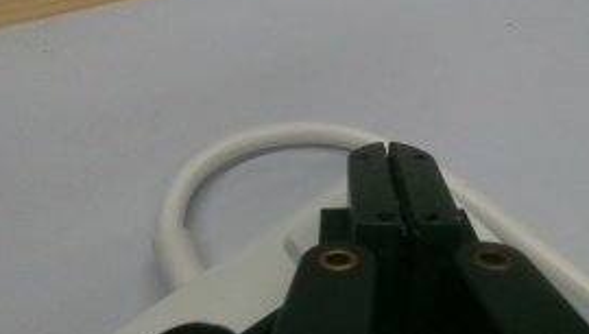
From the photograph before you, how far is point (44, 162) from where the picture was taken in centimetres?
15.5

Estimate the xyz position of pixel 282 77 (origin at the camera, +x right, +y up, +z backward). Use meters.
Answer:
(-0.004, 0.033, -0.174)

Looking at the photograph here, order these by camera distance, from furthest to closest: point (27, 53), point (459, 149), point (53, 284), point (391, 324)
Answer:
point (27, 53) → point (459, 149) → point (53, 284) → point (391, 324)

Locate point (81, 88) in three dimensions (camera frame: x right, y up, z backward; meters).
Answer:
(-0.074, 0.028, -0.172)

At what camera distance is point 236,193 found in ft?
0.484

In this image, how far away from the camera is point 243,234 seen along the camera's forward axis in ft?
0.460

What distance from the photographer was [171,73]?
0.175 m

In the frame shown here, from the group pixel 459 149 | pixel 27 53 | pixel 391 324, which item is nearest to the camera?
pixel 391 324

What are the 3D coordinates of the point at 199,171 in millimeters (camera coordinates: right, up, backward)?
(-27, -1, -142)

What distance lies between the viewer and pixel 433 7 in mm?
195

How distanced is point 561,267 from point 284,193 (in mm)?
83

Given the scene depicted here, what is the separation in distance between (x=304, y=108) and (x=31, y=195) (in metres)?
0.089

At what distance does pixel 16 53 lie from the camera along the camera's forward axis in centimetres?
18.2

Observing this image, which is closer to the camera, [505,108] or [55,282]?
[55,282]

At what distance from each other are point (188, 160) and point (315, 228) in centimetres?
7.4

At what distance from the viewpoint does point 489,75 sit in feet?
0.570

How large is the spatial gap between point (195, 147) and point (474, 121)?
0.315 ft

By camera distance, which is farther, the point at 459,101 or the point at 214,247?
the point at 459,101

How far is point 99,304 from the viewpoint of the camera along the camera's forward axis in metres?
0.131

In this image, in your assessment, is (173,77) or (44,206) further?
(173,77)

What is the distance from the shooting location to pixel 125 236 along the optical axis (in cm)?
14.1

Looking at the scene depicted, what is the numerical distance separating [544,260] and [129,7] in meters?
0.177

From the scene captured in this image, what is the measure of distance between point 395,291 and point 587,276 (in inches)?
3.22
